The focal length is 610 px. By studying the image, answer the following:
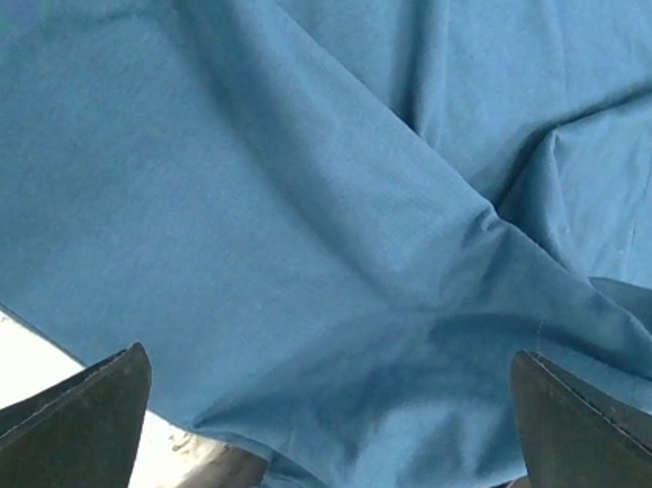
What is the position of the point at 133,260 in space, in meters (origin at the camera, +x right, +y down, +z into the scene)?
(-0.064, 0.006, 0.209)

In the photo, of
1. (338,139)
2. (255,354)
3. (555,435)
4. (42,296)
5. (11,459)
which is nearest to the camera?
(11,459)

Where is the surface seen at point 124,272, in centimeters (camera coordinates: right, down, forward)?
(-6.7, 1.0, 20.9)

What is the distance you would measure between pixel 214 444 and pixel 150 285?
8.1 cm

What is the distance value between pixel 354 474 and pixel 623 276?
259 mm

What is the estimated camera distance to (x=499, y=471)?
22.3cm

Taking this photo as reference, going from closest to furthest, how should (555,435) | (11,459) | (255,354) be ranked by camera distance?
(11,459) → (555,435) → (255,354)

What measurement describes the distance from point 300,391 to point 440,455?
6.2 cm

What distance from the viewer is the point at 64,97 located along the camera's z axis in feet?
0.604

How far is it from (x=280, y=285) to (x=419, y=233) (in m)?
0.060

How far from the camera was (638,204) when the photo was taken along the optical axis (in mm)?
380

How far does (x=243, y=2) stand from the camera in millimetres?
185

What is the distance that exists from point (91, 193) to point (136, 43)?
0.048 meters

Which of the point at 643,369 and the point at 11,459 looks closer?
the point at 11,459

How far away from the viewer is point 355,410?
24.0 centimetres

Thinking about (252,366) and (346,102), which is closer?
(346,102)

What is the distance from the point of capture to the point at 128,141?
7.76 inches

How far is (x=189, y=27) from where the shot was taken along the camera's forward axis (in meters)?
0.194

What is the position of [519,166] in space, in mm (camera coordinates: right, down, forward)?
(96, -38, 302)

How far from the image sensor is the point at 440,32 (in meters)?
0.239

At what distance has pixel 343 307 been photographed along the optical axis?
0.261 meters

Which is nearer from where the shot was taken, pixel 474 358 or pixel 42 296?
pixel 42 296

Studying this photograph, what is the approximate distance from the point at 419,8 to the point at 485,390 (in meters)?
0.151
